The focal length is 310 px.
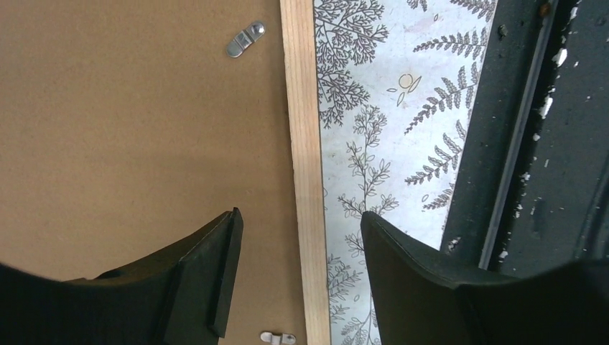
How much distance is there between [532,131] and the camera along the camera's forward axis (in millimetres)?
168

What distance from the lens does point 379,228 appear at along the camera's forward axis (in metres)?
0.115

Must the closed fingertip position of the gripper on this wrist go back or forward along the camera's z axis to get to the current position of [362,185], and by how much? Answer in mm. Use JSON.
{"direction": "forward", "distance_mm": 32}

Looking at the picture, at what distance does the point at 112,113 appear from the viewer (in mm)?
170

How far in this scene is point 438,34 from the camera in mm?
158

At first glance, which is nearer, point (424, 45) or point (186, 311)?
point (186, 311)

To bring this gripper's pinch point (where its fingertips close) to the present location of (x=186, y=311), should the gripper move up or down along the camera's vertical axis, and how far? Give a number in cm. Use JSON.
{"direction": "down", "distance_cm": 1.7}

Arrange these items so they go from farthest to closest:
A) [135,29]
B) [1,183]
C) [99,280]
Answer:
[1,183]
[135,29]
[99,280]

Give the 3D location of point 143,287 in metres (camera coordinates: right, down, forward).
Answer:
(-0.032, 0.022, 0.061)

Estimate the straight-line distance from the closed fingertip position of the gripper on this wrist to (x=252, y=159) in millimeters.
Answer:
45

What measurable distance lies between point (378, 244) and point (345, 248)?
80 millimetres

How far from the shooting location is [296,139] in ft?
0.517

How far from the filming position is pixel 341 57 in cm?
16.4

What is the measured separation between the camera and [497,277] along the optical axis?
6.9 centimetres

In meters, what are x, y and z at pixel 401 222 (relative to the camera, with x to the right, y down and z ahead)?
(0.057, 0.028, 0.187)

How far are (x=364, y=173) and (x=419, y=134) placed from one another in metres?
0.038

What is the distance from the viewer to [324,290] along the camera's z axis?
184 mm

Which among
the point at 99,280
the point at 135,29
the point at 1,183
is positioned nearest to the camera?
the point at 99,280

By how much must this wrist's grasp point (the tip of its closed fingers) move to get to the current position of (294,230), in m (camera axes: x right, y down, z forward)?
(-0.004, 0.013, 0.033)

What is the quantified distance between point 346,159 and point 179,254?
0.368 ft

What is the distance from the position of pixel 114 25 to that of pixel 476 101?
0.641 ft

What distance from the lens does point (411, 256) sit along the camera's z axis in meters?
0.087

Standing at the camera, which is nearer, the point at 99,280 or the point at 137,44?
the point at 99,280

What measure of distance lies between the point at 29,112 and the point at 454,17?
0.779 feet

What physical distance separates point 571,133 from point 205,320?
0.656 feet

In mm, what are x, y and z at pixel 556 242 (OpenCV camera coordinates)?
(149, 40, 182)

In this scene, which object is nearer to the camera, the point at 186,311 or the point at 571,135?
the point at 186,311
